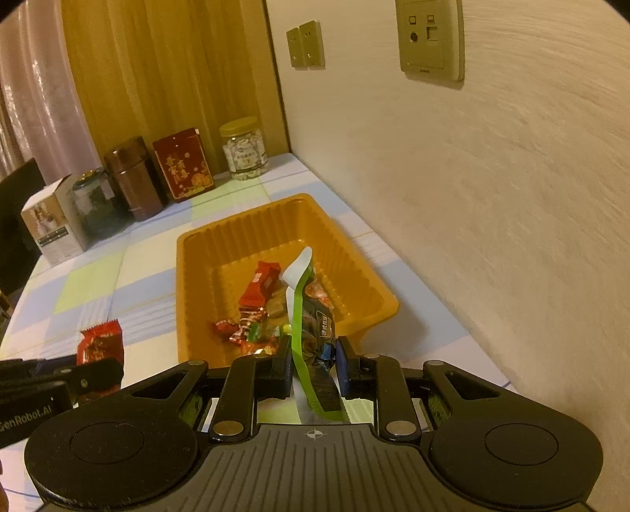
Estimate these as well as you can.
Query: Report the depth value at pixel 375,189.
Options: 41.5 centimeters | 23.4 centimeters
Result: 41.5 centimeters
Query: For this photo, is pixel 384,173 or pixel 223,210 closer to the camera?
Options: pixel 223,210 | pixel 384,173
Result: pixel 384,173
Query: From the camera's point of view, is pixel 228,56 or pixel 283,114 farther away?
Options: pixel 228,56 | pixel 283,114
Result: pixel 283,114
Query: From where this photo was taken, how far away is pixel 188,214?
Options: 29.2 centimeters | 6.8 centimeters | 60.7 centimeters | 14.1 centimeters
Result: 60.7 centimeters
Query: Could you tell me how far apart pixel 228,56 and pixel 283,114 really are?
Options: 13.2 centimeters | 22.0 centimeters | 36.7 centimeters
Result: 22.0 centimeters
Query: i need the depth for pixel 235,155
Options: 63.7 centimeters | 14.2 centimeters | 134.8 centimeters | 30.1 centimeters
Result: 63.7 centimeters
